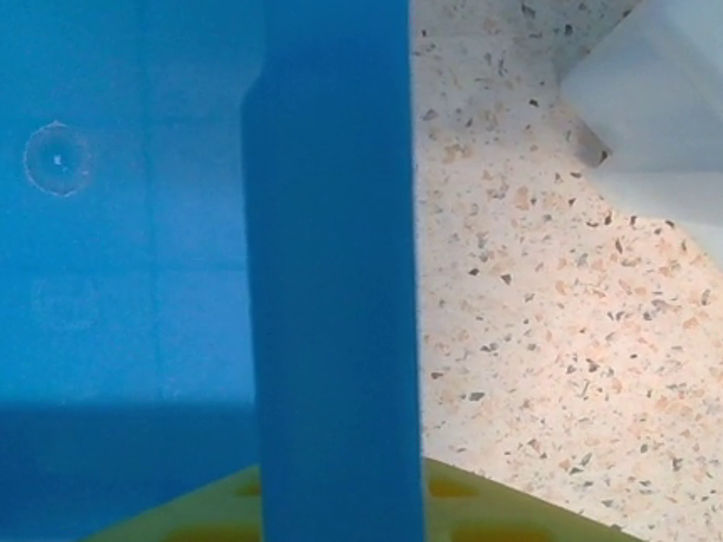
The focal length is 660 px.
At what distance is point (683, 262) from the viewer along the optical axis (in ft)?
0.548

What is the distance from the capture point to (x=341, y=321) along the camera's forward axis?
54 mm

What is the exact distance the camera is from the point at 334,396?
0.178ft

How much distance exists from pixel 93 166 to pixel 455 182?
89 mm

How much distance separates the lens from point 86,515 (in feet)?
0.555

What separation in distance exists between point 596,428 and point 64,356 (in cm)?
13.7

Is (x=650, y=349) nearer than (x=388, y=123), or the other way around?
(x=388, y=123)

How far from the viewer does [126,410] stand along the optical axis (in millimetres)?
166

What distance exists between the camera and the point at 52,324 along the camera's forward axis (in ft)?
0.534

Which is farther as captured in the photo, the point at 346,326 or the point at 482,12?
the point at 482,12

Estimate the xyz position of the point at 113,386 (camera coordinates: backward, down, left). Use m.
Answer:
(-0.165, 0.029, 0.063)

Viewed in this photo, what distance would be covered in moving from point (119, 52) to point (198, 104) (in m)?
0.023

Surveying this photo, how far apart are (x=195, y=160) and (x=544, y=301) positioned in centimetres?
9.3

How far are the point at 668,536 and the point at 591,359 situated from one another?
2.11 inches

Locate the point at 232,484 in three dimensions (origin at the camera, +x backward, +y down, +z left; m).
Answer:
(-0.080, 0.026, 0.016)

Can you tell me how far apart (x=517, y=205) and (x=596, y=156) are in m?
0.023

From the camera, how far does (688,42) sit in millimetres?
84

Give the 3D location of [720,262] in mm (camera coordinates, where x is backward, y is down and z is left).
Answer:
(-167, -2, -91)

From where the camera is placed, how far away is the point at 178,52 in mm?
155

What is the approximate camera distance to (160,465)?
0.552ft
